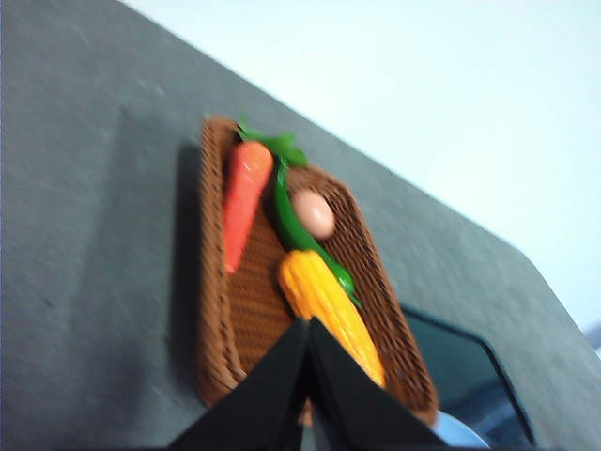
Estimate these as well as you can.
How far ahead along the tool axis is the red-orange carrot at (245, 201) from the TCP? For the fingertips to be even with the red-orange carrot at (245, 201), the arm must advance 10.1 inches.
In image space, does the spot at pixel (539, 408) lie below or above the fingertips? The spot at pixel (539, 408) appears below the fingertips in the image.
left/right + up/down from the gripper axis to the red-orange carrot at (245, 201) To line the gripper up with the red-orange carrot at (245, 201) in its own frame, it should move 2.2 inches left and 1.6 inches down.
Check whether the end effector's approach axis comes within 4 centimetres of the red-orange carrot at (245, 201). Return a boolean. false
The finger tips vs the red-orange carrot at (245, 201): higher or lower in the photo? The finger tips are lower in the photo.
